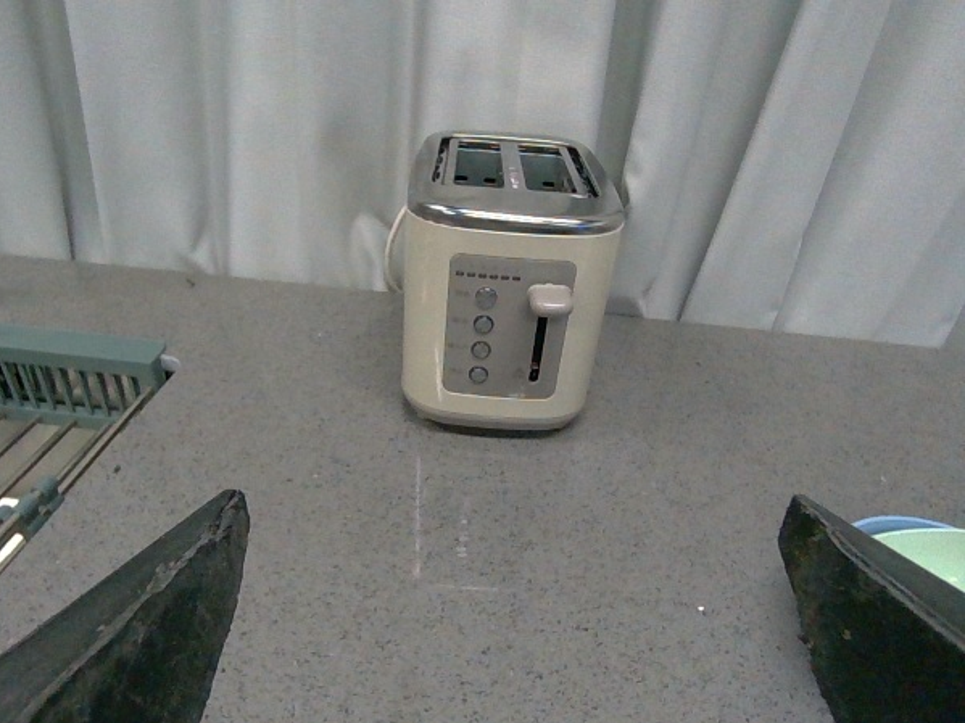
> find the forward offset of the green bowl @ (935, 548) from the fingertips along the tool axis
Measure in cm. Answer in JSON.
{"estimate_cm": 19.5}
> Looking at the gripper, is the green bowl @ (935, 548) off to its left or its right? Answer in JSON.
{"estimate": "right"}
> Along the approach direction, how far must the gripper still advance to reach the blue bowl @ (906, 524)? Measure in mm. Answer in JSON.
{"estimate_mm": 212}
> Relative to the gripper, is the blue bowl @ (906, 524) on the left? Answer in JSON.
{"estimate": false}
